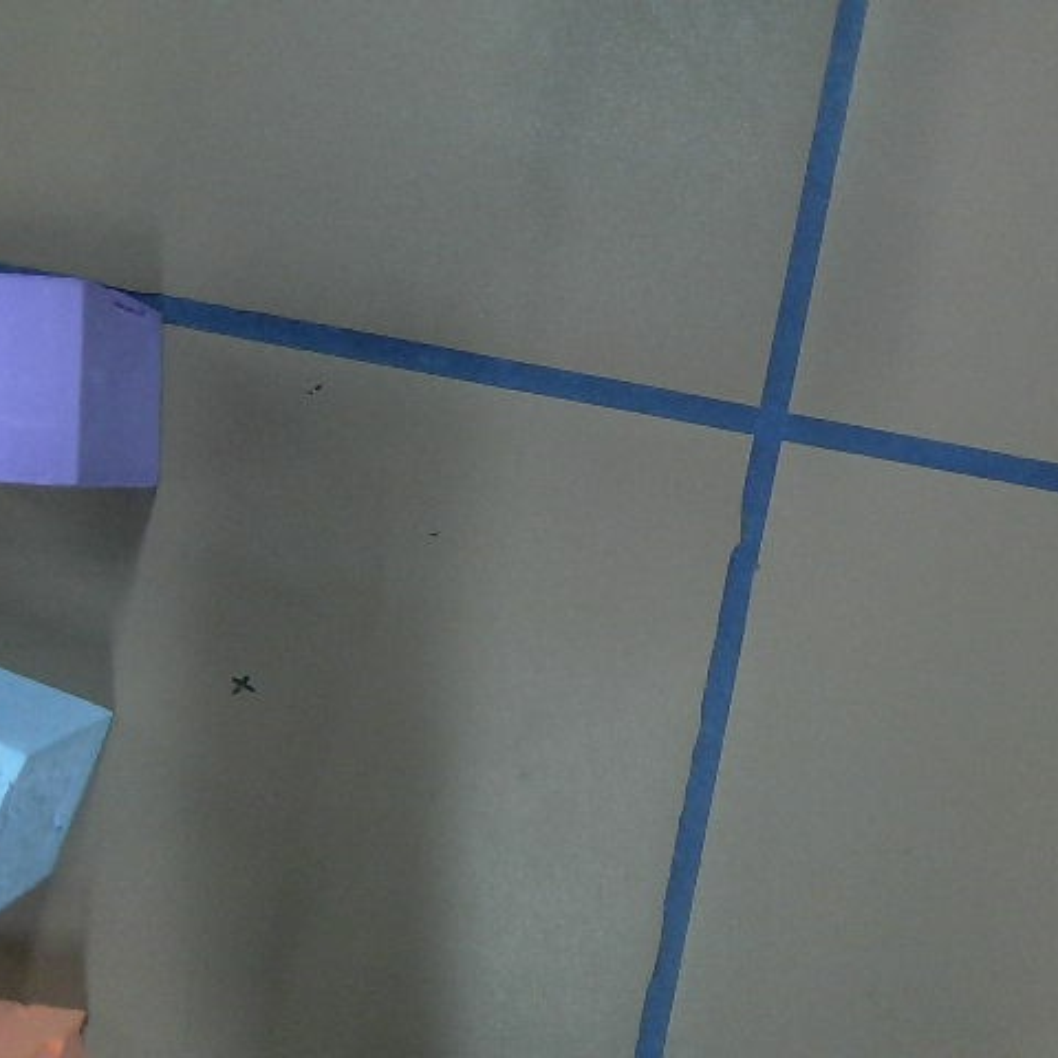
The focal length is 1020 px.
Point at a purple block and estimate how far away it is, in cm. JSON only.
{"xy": [29, 375], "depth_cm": 29.4}
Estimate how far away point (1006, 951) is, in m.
0.382
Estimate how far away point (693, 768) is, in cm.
37.2
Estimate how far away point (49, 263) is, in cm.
35.2
